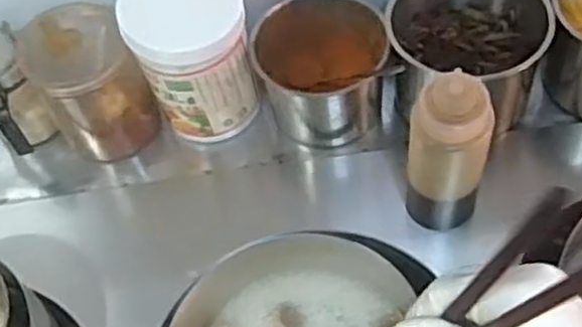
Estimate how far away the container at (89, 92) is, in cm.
77.3
